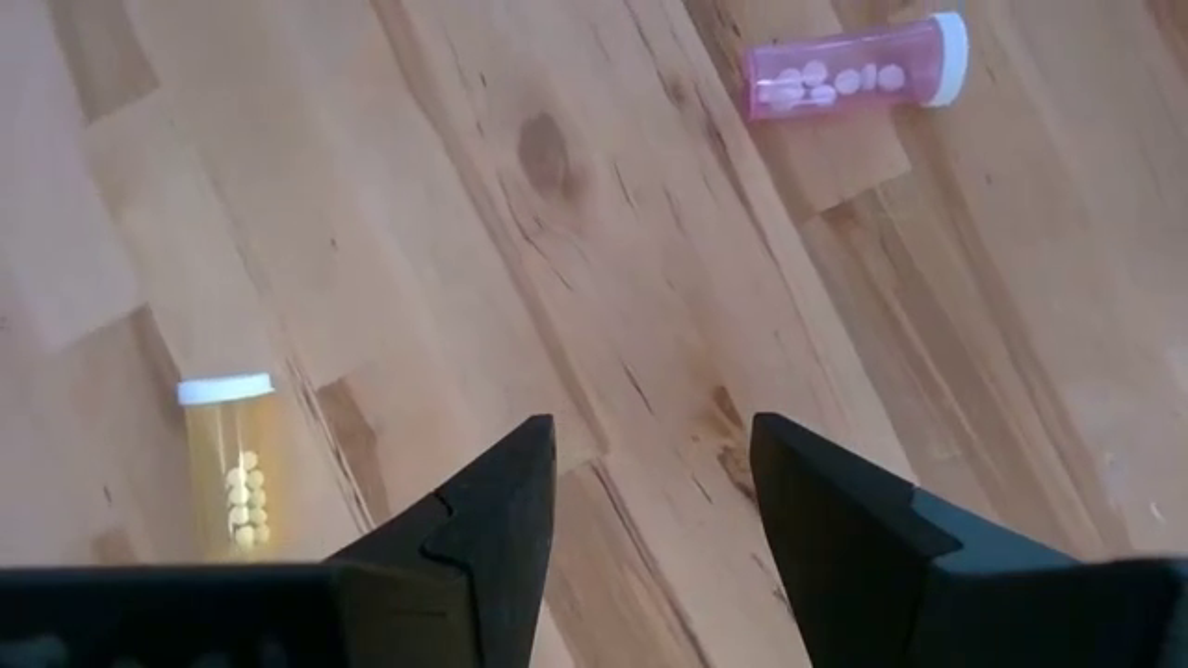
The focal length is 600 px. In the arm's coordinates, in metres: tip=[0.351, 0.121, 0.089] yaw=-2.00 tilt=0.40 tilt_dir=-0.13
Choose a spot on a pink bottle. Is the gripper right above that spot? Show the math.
Pink bottle: pixel (888, 65)
Where the gripper would land: (673, 396)
Gap right in the picture ≈ 0.069 m
Gap up in the picture ≈ 0.108 m
Picture right, in the arm's axes = (cos(yaw), sin(yaw)) = (cos(-2.00), sin(-2.00)) = (-0.416, -0.909)
Picture up, in the arm's axes = (-sin(yaw), cos(yaw)) = (0.909, -0.416)
Move = gap right * picture right + gap up * picture up = 0.069 * (-0.416, -0.909) + 0.108 * (0.909, -0.416) = (0.069, -0.108) m
Target = tip + move = (0.351, 0.121) + (0.069, -0.108) = (0.420, 0.013) m
Length of the move = sqrt(0.069^2 + (-0.108)^2) = 0.128 m
Lined up (within 0.02 m)? 0.128 >= 0.02, so no
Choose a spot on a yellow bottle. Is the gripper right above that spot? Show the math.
Yellow bottle: pixel (232, 407)
Where the gripper would land: (673, 396)
Gap right in the picture ≈ -0.152 m
Gap up in the picture ≈ -0.005 m
Picture right, in the arm's axes = (cos(yaw), sin(yaw)) = (cos(-2.00), sin(-2.00)) = (-0.416, -0.909)
Picture up, in the arm's axes = (-sin(yaw), cos(yaw)) = (0.909, -0.416)
Move = gap right * picture right + gap up * picture up = -0.152 * (-0.416, -0.909) + (-0.005) * (0.909, -0.416) = (0.059, 0.140) m
Target = tip + move = (0.351, 0.121) + (0.059, 0.140) = (0.410, 0.261) m
Length of the move = sqrt(0.059^2 + 0.140^2) = 0.152 m
Lined up (within 0.02 m)? 0.152 >= 0.02, so no
